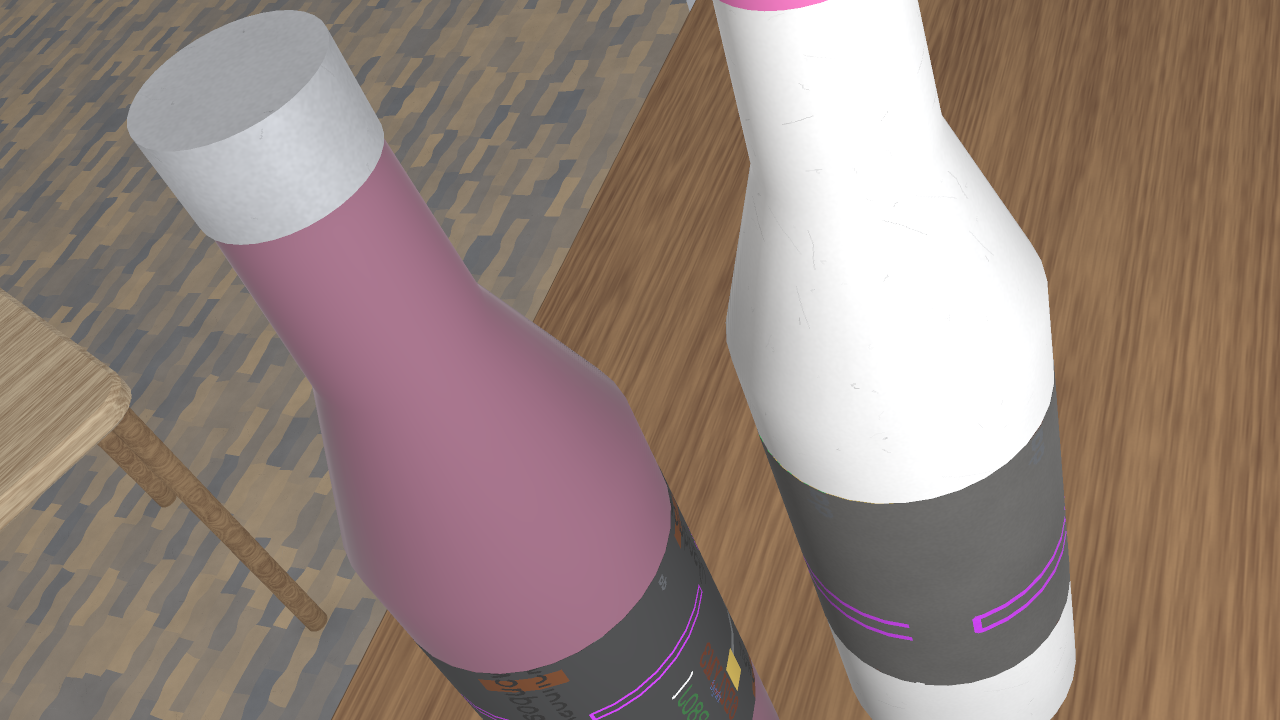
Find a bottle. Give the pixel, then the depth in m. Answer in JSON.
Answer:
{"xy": [443, 404], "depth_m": 0.196}

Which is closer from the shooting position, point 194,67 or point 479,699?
point 194,67

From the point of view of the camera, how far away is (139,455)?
1284 mm

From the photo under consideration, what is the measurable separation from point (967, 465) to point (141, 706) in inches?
61.30

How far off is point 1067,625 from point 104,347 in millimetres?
2046

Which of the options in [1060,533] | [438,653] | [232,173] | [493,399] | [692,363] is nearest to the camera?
[232,173]

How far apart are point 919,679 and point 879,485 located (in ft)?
0.26

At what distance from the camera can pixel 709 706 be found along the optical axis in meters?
0.27

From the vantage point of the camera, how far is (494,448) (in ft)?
0.66

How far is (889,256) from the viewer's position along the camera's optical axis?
0.20 meters

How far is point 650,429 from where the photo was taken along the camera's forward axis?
413 millimetres

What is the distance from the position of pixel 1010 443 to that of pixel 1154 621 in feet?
0.41

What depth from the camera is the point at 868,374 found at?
0.685 ft

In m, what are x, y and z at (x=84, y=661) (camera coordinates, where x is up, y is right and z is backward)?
(-0.399, -0.735, -1.634)

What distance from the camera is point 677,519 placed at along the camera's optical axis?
248mm

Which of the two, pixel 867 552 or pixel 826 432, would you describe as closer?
pixel 826 432

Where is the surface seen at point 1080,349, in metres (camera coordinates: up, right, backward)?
(0.003, 0.136, -0.383)

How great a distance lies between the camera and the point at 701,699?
0.26 meters
